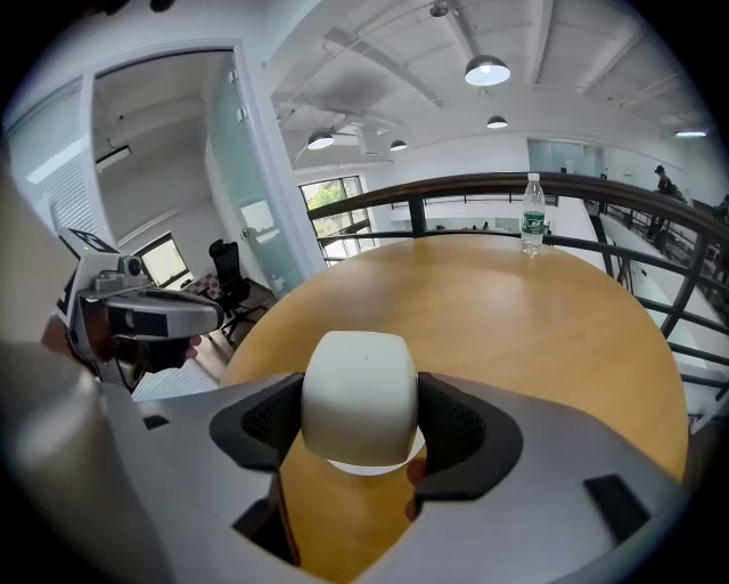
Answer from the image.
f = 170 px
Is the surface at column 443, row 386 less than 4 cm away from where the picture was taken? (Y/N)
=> N
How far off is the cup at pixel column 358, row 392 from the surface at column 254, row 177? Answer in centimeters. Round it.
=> 137 cm
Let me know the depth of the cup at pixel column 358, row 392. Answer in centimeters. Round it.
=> I'd estimate 7 cm.
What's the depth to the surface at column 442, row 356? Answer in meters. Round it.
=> Roughly 0.23 m.
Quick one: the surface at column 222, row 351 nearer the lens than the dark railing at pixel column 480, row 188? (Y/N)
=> N
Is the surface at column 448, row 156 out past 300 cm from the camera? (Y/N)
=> Y
